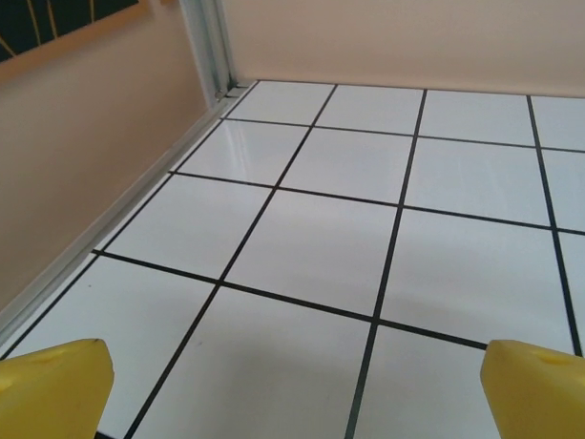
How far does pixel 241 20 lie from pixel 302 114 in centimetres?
16.8

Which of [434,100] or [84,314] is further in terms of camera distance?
[434,100]

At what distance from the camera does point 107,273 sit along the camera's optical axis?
256 mm

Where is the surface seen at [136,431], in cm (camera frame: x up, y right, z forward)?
(-10.2, -7.4, 17.8)

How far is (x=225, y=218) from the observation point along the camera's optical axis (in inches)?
11.28

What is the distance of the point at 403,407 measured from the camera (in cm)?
17.5

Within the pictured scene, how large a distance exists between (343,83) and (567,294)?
333mm

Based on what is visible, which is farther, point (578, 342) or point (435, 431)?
point (578, 342)

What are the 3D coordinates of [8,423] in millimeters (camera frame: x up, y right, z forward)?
(-34, -48, 62)

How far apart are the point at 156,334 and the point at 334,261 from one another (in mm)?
116

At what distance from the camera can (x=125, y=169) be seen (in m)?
0.363

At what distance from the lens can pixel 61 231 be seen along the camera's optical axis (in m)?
0.304

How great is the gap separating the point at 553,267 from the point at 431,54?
287 millimetres

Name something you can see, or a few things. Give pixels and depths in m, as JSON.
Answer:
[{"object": "white tiles", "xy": [265, 147], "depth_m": 0.356}]

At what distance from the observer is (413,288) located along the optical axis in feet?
0.735

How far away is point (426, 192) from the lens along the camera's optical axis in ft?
0.940

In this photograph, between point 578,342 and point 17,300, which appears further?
point 17,300

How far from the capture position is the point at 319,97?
42.2 centimetres
